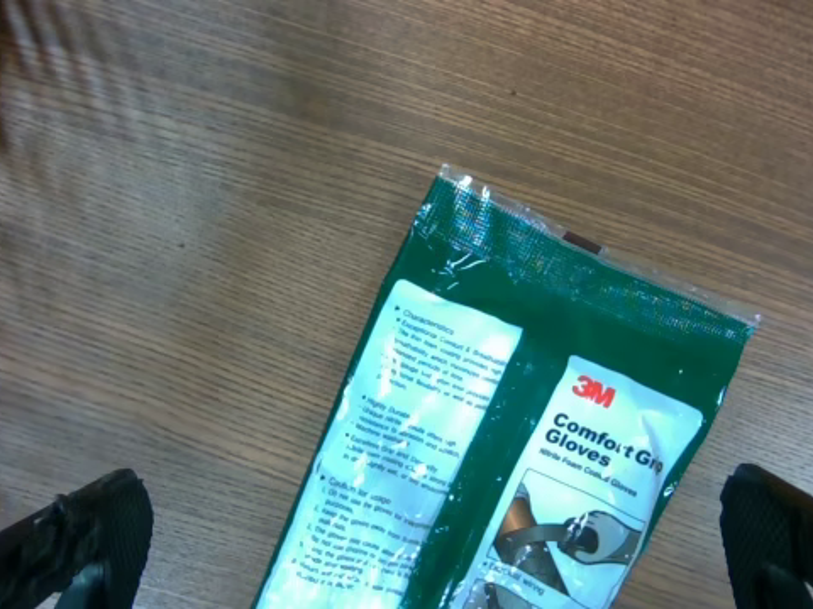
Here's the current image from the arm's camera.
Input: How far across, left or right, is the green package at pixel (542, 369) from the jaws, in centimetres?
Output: Around 4.1 cm to the right.
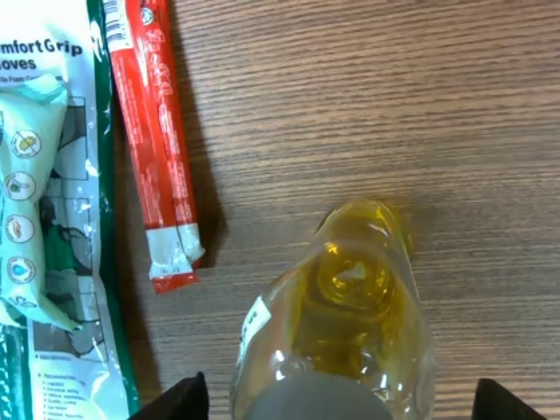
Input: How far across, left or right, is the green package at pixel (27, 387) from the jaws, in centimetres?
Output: Around 17.7 cm to the left.
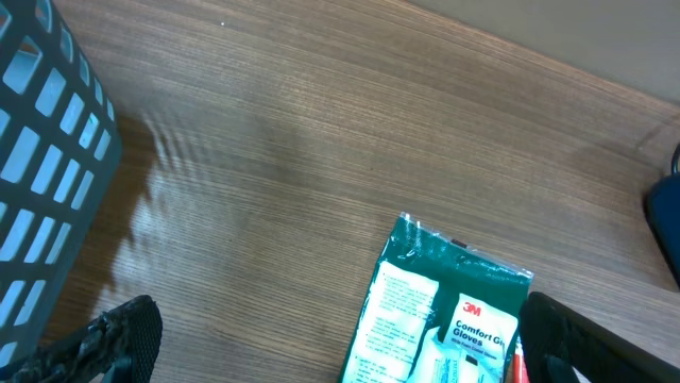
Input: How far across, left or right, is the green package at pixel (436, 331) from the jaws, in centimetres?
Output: Around 7.8 cm to the right.
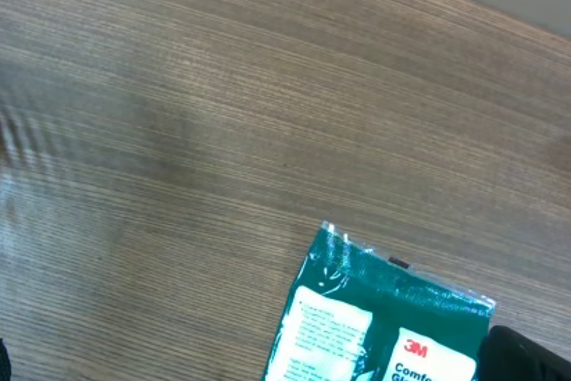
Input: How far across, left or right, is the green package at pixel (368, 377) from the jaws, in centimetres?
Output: Around 7.8 cm to the right.
